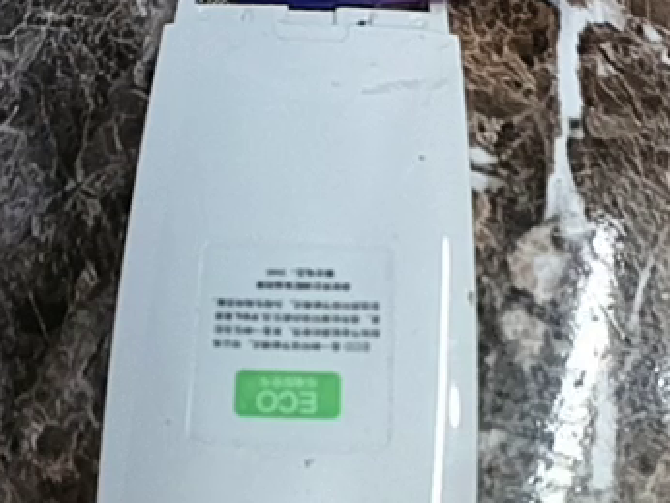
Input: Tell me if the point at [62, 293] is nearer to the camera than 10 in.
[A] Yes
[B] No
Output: [A] Yes
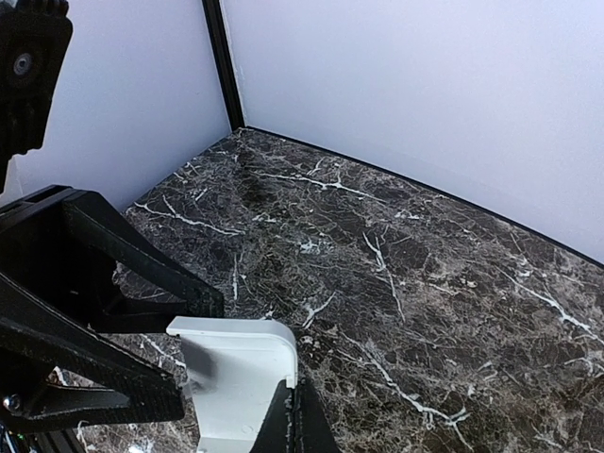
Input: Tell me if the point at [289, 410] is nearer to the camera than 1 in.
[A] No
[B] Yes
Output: [A] No
